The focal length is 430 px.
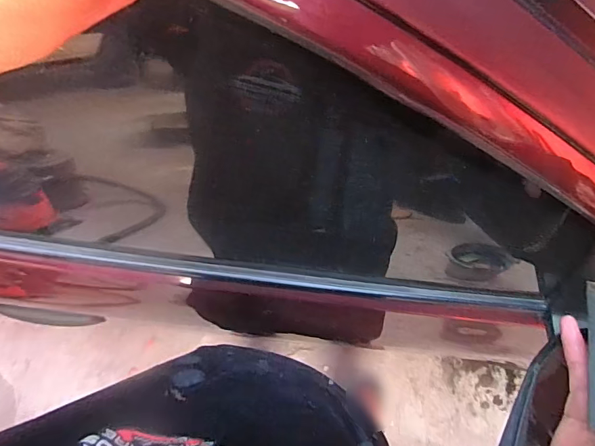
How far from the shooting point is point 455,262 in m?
1.511

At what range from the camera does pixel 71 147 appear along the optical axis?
1983 mm

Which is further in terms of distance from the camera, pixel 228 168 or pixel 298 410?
pixel 228 168

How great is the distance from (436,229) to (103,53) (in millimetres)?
1610

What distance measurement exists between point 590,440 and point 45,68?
2.166 meters

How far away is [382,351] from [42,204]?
1.348 m

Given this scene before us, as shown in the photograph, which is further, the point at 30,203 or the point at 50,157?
the point at 50,157

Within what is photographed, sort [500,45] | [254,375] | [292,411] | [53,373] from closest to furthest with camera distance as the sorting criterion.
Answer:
[500,45], [292,411], [254,375], [53,373]

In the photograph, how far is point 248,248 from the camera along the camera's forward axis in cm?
74.9

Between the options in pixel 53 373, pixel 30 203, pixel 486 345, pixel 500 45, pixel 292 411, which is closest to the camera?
pixel 500 45

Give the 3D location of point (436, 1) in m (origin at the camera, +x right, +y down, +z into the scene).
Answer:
(0.078, -0.124, 0.228)

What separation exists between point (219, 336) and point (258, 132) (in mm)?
848

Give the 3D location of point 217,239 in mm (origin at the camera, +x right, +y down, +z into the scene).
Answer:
(-133, 29, 748)

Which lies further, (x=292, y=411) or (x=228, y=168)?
(x=228, y=168)

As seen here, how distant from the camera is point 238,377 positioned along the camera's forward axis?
453 mm

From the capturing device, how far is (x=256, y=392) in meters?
0.430

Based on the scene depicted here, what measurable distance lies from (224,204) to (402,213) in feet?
3.751

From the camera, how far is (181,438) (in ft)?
1.025

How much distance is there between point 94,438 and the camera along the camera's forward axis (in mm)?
284

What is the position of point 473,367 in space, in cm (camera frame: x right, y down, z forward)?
(55.2, 45.0, 128.5)

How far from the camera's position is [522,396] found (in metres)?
0.464

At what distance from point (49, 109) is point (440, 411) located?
6.426 ft

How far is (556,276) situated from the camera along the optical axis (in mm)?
480
